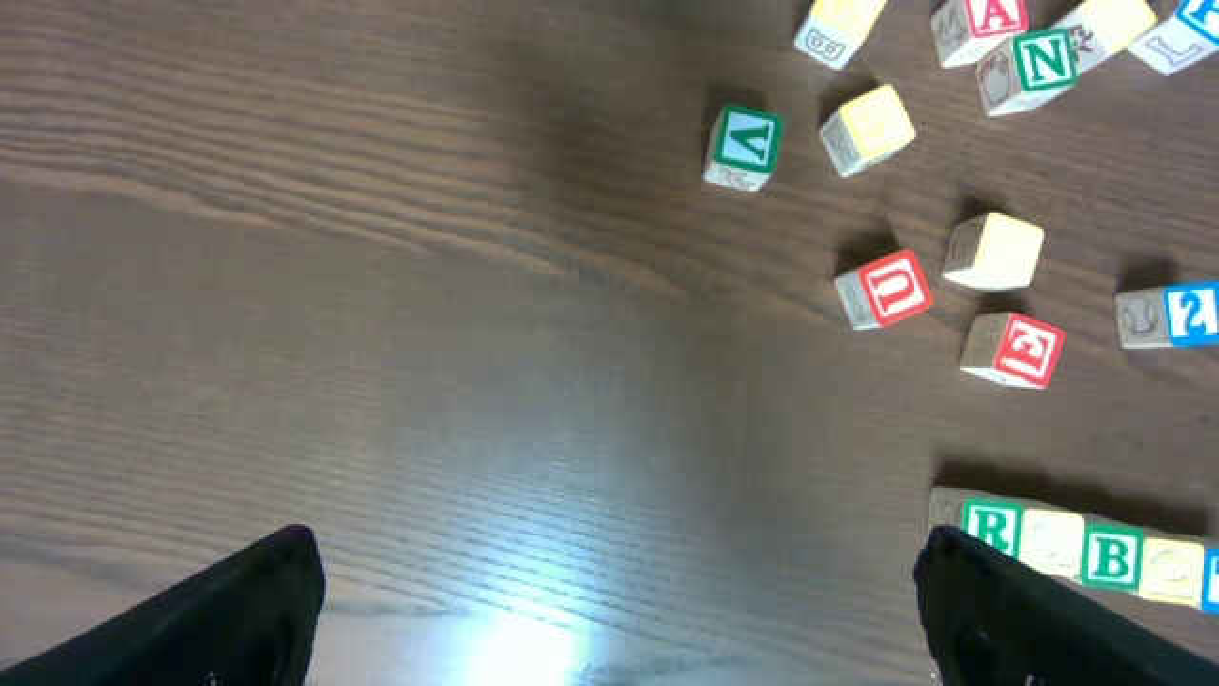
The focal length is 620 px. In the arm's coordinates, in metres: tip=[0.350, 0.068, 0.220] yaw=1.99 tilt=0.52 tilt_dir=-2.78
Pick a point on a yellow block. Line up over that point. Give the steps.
Yellow block: at (1174, 559)
Going straight down, the gripper lands at: (595, 436)
Gap right in the image ~ 0.280 m
Gap up in the image ~ -0.054 m
Image right, in the arm's axes = (cos(yaw), sin(yaw)) = (cos(1.99), sin(1.99)) = (-0.407, 0.913)
Image up, in the arm's axes = (-sin(yaw), cos(yaw)) = (-0.913, -0.407)
Move = gap right * image right + gap up * image up = 0.280 * (-0.407, 0.913) + (-0.054) * (-0.913, -0.407) = (-0.065, 0.278) m
New position = tip + move = (0.350, 0.068) + (-0.065, 0.278) = (0.285, 0.346) m
Distance to move = sqrt((-0.065)**2 + 0.278**2) = 0.285 m
Lined up to begin with (within 0.02 m)? 0.285 >= 0.02, so no
